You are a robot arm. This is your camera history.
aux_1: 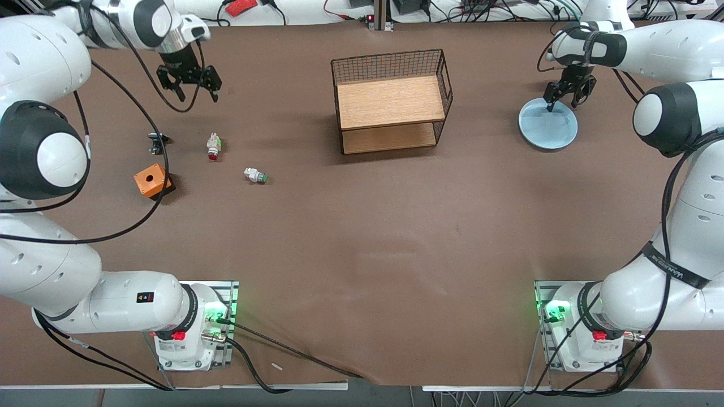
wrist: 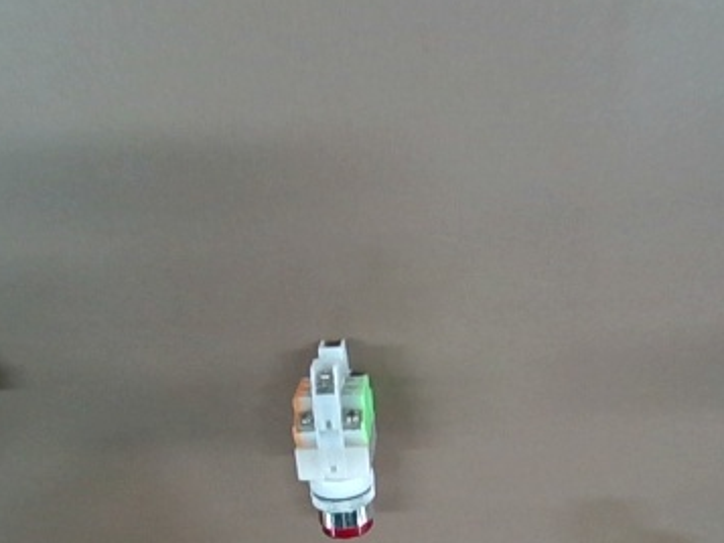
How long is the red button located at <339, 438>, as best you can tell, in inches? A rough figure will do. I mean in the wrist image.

3 inches

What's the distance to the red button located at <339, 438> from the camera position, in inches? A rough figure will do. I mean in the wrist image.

12 inches

